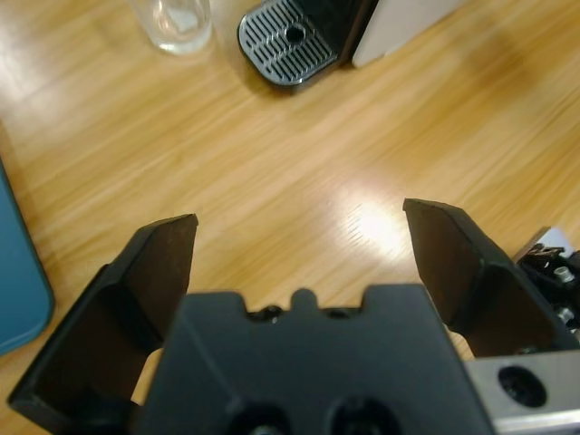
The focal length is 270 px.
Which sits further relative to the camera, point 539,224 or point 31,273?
point 539,224

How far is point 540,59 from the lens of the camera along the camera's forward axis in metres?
0.328

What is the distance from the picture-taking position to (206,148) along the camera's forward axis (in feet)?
0.863

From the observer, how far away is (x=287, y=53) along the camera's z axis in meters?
0.256

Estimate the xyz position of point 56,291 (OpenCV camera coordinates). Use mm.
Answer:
(-212, 50, 236)

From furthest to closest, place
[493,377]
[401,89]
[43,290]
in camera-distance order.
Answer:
[401,89] → [43,290] → [493,377]

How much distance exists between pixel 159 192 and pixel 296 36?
199 mm

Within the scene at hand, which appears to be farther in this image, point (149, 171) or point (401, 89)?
point (401, 89)

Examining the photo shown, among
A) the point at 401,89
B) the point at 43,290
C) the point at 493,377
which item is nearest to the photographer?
the point at 493,377

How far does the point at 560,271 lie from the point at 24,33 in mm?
588

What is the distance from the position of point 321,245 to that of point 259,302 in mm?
83

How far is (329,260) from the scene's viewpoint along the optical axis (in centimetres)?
27.2

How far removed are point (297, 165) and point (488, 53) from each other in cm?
27.6

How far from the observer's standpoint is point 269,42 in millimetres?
255

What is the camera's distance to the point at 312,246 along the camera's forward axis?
0.888 ft

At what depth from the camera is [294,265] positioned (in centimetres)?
26.7

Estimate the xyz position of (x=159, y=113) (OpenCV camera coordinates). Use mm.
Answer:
(-132, -117, 259)

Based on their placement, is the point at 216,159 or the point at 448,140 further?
the point at 448,140

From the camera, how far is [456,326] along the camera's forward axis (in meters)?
0.086

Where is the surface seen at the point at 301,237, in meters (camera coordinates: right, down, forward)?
(0.005, 0.003, 0.270)

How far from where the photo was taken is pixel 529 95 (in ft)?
1.053

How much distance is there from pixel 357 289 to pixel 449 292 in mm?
191

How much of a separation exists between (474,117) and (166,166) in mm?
340
